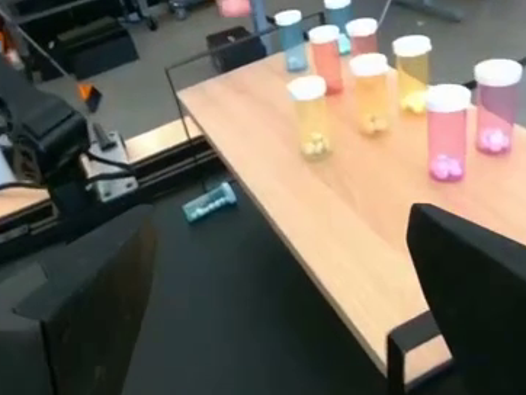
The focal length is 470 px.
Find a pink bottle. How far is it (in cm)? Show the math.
Pixel: (497, 73)
Opposite edges: (498, 60), (498, 154)
Size in the image = 154 - 60 = 94 px
Real size ~ 6.5 cm
Depth = focal length * real size / size in the image = 470 * 6.5 / 94 = 32.5 cm
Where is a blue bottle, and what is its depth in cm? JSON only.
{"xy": [289, 16], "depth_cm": 48.3}
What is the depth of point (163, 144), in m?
0.721
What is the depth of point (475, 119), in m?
0.351
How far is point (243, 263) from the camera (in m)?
0.489
